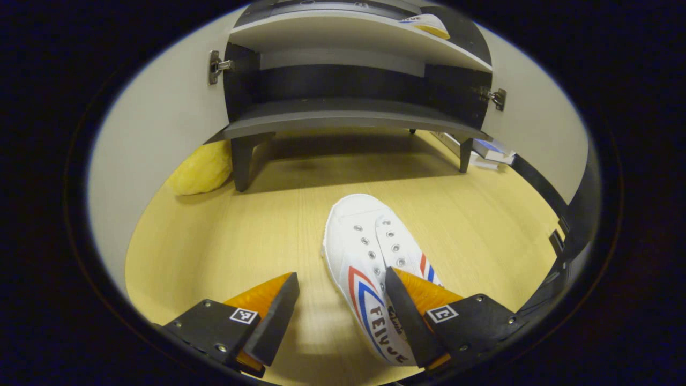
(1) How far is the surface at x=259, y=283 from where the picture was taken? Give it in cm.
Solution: 14.3
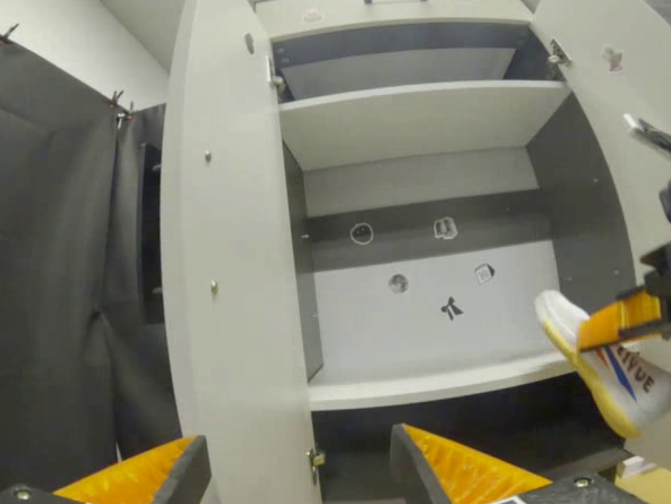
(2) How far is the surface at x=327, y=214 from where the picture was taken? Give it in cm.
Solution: 69.7
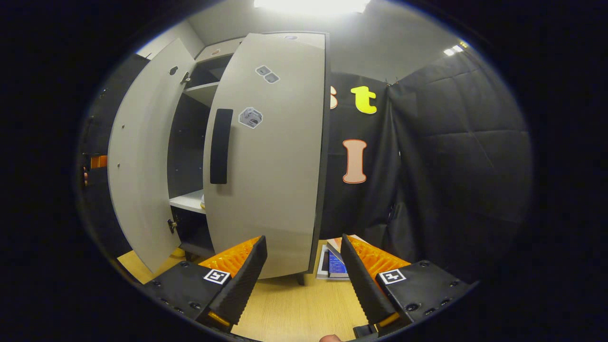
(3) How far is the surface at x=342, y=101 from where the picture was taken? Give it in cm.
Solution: 90.4
